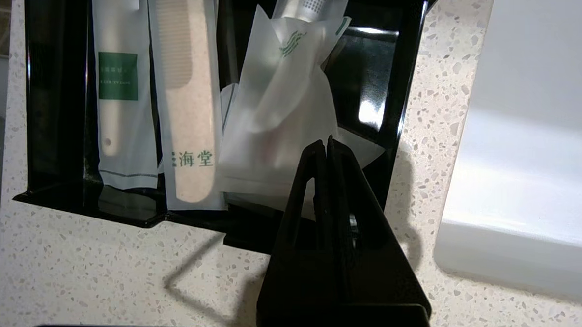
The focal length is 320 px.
distance camera to the crumpled whitish sachet near column 280, row 124 = 0.163 m.
estimated depth of the green label near column 118, row 85 = 0.200 m.
sensor-to-comb sleeve near column 189, row 109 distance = 0.183 m.
camera depth of pixel column 411, row 235 = 0.207 m.
pixel column 486, row 245 z distance from camera = 0.208 m.
3D distance between the comb sleeve near column 189, row 109 and the green label near column 118, row 85 = 0.055 m.
